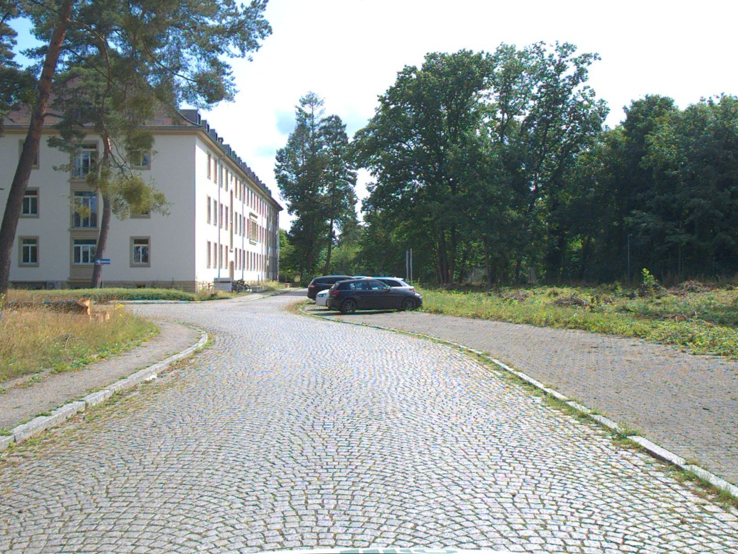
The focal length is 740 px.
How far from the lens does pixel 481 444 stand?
700cm

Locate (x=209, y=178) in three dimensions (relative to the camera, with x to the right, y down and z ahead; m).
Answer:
(-13.23, -7.75, 61.40)

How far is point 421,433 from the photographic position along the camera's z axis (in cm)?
748

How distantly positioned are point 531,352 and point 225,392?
796 cm

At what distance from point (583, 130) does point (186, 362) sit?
68.7m

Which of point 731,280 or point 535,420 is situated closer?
point 535,420

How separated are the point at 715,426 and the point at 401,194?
69853mm

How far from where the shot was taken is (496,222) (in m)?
68.7

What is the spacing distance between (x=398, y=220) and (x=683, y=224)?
27.0 m

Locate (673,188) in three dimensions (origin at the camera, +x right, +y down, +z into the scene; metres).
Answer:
(27.99, -7.76, 68.78)

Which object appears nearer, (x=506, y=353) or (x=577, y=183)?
(x=506, y=353)

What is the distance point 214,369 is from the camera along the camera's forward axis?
12.8 m

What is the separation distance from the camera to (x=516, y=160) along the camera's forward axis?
71.5m

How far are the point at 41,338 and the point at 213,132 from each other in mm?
58133

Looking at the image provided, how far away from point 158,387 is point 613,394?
21.1 ft

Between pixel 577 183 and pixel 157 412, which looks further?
pixel 577 183

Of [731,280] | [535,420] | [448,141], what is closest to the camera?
[535,420]

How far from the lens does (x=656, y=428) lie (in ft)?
26.0

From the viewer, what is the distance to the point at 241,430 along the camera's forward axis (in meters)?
7.38

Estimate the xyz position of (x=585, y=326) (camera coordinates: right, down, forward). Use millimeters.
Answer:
(6424, 1407, 22186)

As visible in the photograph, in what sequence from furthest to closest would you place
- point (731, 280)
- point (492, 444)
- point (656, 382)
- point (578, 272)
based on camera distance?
point (578, 272)
point (731, 280)
point (656, 382)
point (492, 444)

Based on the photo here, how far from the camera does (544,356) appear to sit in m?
15.0

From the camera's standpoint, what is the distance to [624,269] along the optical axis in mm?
73756
